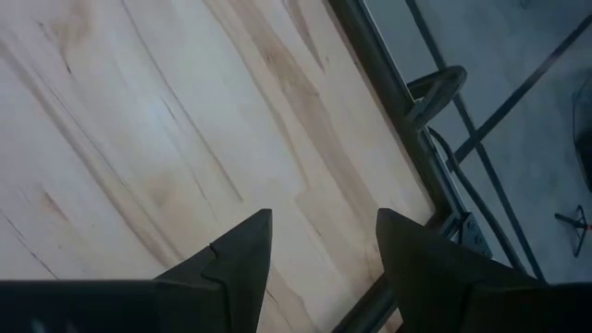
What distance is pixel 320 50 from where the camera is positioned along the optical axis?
0.277m

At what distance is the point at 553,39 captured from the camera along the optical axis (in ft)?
7.524

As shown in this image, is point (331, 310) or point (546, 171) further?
point (546, 171)

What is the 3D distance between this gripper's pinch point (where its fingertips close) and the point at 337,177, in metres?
0.167

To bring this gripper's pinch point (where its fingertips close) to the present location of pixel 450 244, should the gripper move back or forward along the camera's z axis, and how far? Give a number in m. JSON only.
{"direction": "back", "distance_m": 0.034}

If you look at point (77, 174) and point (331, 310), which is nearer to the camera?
point (77, 174)

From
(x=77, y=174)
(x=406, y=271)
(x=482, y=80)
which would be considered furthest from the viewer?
(x=482, y=80)

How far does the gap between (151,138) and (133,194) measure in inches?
1.56

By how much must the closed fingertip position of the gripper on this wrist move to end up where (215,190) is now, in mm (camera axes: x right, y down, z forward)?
(-71, -2, 112)

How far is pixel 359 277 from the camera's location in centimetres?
27.6

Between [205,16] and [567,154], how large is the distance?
293.2 cm

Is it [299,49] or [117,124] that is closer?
[117,124]

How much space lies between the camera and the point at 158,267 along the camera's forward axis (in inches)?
7.85

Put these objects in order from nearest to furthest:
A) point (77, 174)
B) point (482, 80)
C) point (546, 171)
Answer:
1. point (77, 174)
2. point (482, 80)
3. point (546, 171)

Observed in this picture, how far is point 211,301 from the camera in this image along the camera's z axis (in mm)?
51

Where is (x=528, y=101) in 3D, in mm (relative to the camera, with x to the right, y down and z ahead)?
(1603, -462, 2055)

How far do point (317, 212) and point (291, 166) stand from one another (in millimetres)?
47

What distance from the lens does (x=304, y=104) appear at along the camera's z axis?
264mm

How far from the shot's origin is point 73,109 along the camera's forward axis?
0.608 ft

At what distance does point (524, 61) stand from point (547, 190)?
912mm

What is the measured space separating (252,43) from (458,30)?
1934mm

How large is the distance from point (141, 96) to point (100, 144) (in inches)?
1.63

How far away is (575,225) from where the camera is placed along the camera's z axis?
7.247 feet

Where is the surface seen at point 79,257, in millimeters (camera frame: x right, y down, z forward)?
(-132, 54, 180)

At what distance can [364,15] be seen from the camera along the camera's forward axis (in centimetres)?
28.2

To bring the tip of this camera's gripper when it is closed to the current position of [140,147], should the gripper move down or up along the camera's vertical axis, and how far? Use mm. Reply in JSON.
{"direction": "up", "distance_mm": 32}

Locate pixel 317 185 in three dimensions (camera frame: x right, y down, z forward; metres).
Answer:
(0.018, 0.015, 0.263)
